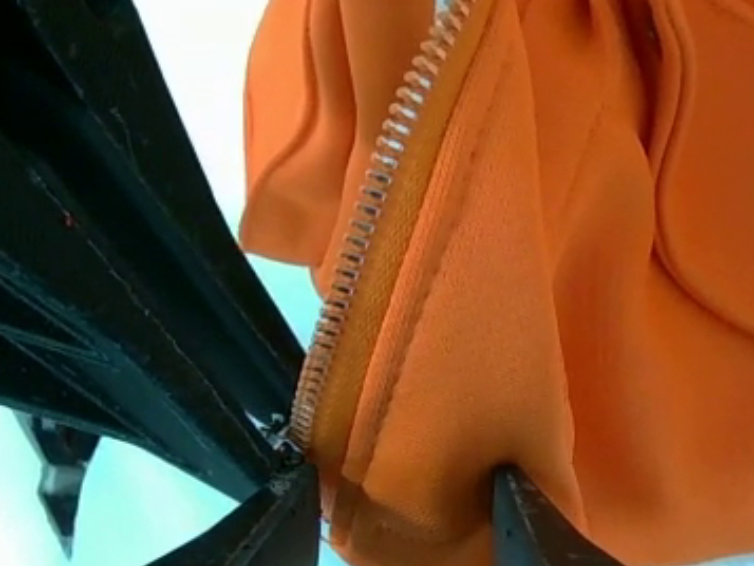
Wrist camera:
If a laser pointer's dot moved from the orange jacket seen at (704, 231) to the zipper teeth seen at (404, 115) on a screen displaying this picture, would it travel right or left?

Left

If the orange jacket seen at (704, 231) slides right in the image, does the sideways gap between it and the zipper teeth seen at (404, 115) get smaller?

No

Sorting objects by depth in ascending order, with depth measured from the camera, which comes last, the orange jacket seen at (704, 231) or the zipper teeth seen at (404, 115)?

The orange jacket

